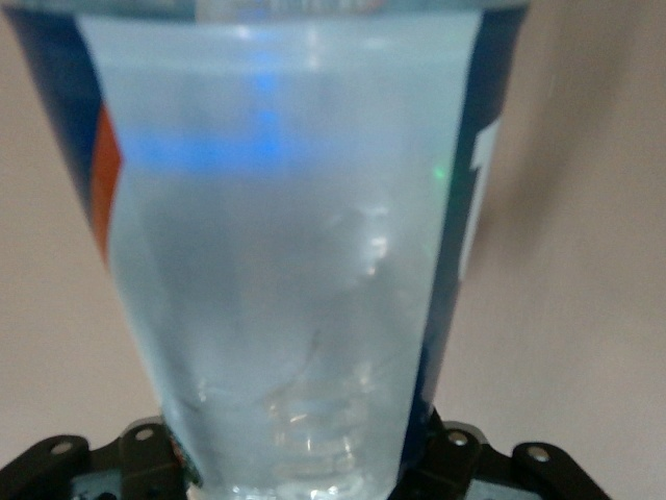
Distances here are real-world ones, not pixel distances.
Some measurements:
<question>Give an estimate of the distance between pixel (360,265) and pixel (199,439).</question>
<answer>About 6.3cm apart.</answer>
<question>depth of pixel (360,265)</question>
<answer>Depth: 11.8cm.</answer>
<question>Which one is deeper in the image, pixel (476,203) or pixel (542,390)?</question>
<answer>Pixel (542,390) sits farther back.</answer>
